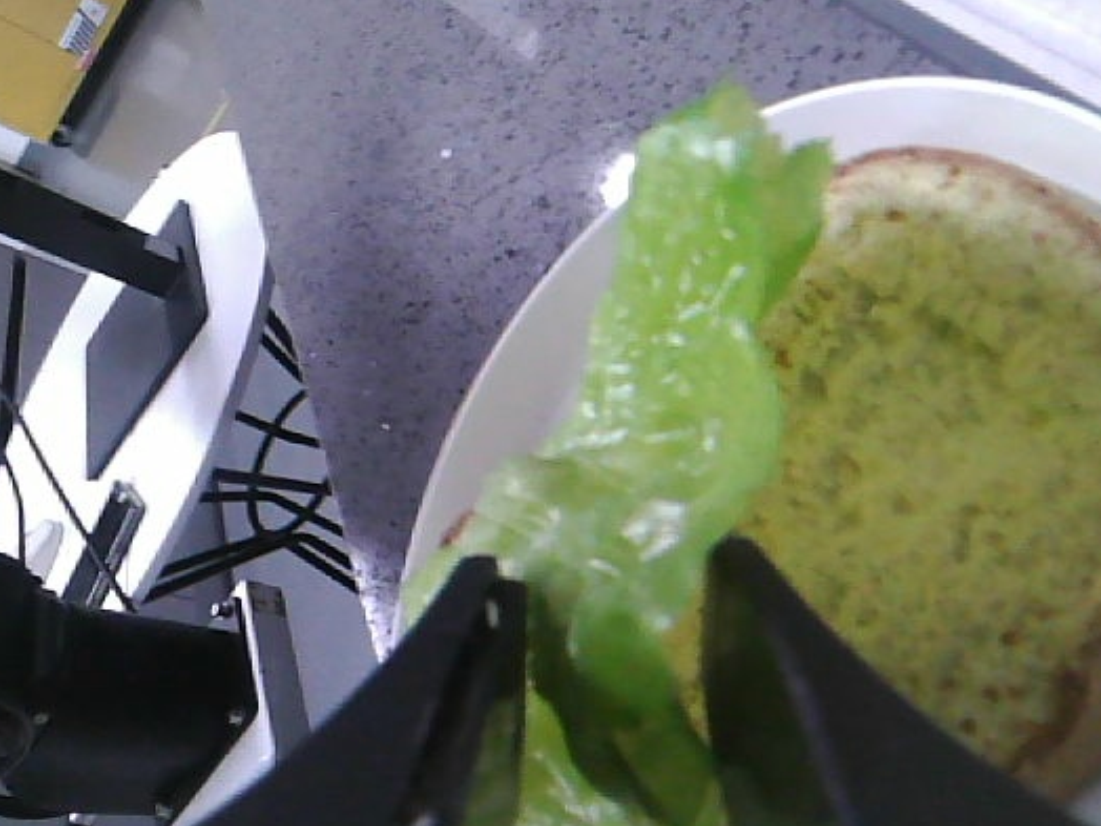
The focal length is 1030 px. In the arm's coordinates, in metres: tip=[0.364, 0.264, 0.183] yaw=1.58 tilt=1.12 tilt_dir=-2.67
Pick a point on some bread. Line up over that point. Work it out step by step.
Bread: at (1011, 503)
Spot straight below the gripper: (614, 627)
Offset right in the picture ≈ 0.029 m
Offset up in the picture ≈ 0.022 m
Picture right, in the arm's axes = (cos(yaw), sin(yaw)) = (cos(1.58), sin(1.58)) = (-0.009, 1.000)
Picture up, in the arm's axes = (-sin(yaw), cos(yaw)) = (-1.000, -0.009)
Move = offset right × picture right + offset up × picture up = 0.029 × (-0.009, 1.000) + 0.022 × (-1.000, -0.009) = (-0.022, 0.029) m
Goal = tip + move = (0.364, 0.264) + (-0.022, 0.029) = (0.342, 0.293) m
Distance to move = √((-0.022)² + 0.029²) = 0.036 m
Already lined up (within 0.02 m)? 0.036 ≥ 0.02, so no
